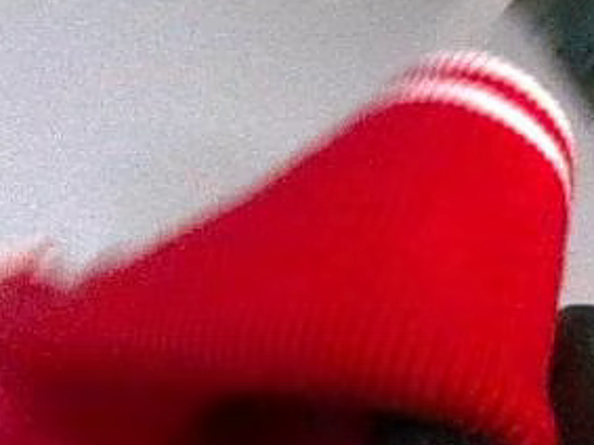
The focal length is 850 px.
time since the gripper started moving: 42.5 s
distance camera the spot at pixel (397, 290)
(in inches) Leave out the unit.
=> 2.8
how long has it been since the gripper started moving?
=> it's been 42.5 seconds since the gripper started moving.
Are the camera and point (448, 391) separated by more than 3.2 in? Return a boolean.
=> False
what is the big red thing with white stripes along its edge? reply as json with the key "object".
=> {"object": "ribbed knit fabric, maybe a sock or cuff"}
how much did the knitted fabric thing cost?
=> i can't tell what it cost from the photo.
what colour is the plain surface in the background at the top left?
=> light grey
